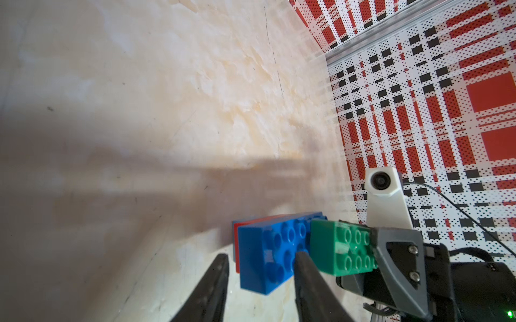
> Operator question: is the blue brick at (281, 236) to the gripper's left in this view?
nope
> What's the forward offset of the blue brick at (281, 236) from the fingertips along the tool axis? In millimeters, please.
15 mm
